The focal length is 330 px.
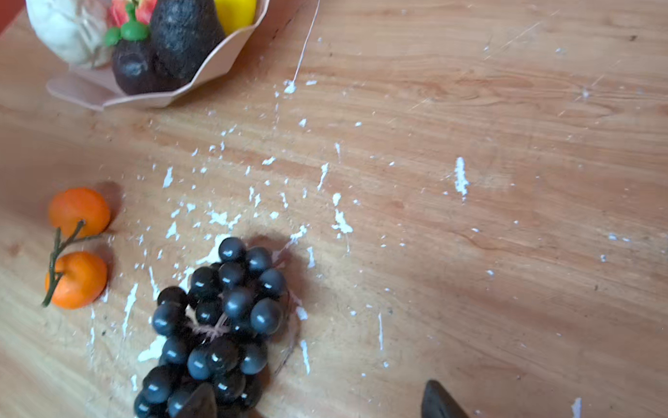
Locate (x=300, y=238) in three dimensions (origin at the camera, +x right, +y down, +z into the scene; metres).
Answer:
(-0.026, 0.021, 0.248)

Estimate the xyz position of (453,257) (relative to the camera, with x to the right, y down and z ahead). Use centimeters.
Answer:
(7.8, 3.0, 21.8)

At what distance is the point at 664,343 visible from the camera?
177 mm

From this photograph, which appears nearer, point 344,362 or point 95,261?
point 344,362

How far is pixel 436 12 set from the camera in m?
0.310

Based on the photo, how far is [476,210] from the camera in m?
0.227

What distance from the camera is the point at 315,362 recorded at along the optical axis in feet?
0.688

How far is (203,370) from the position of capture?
0.179m

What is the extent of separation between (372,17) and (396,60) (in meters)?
0.063

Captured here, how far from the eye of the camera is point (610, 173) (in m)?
0.218

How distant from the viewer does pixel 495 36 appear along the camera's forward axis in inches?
11.17

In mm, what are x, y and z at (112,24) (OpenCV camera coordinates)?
(-221, -170, 317)

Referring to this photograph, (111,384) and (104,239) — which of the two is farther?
(104,239)

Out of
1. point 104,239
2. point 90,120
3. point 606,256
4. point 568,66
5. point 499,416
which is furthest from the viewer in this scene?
point 90,120

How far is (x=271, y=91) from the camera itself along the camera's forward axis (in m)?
0.320

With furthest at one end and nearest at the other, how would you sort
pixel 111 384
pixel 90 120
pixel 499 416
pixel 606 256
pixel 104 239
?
pixel 90 120 → pixel 104 239 → pixel 111 384 → pixel 606 256 → pixel 499 416

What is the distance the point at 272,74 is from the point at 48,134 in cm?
29.1

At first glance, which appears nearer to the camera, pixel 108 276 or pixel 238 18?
pixel 108 276

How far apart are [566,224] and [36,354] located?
0.412 meters

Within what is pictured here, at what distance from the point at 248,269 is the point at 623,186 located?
24.4 cm

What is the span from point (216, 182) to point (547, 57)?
0.288 meters

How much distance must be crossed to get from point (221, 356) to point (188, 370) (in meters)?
0.029

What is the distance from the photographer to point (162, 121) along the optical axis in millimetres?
341
